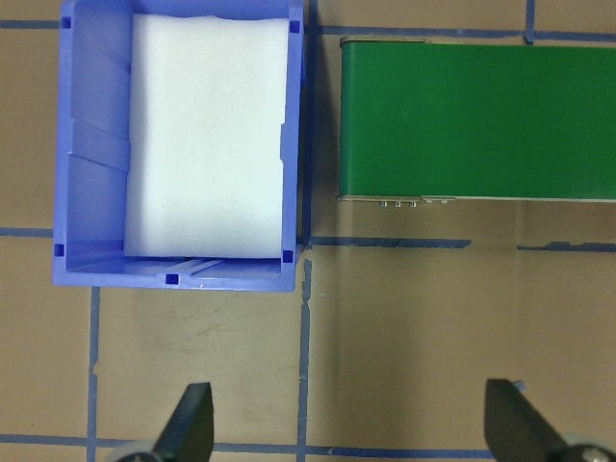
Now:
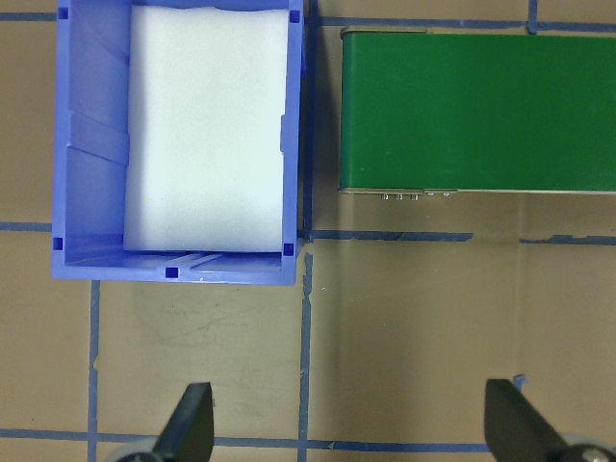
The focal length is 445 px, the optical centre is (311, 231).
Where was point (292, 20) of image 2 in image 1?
[292, 30]
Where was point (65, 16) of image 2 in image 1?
[68, 26]
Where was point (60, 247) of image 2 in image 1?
[61, 254]
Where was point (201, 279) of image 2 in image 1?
[201, 286]
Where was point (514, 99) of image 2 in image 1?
[511, 108]
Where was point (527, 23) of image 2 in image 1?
[525, 32]
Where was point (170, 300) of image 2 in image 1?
[170, 306]
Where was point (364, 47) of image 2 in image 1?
[363, 56]
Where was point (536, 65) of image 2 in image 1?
[533, 75]
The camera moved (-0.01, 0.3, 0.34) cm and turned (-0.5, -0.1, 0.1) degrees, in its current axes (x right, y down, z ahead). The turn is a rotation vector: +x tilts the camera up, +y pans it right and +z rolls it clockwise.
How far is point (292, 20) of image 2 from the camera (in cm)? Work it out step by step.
In image 1: (292, 30)
Lens distortion: small
With the camera's turn undone = (292, 30) rotated by (0.5, 0.1, -0.1) degrees = (292, 25)
Shift in y = 25 - 20 = 5 px, too small to triangulate
Estimated depth ≈ 36.8 cm
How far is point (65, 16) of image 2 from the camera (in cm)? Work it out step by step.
In image 1: (68, 26)
Lens distortion: small
With the camera's turn undone = (68, 26) rotated by (0.5, 0.1, -0.1) degrees = (68, 22)
Shift in y = 22 - 16 = 6 px, too small to triangulate
Estimated depth ≈ 37.8 cm
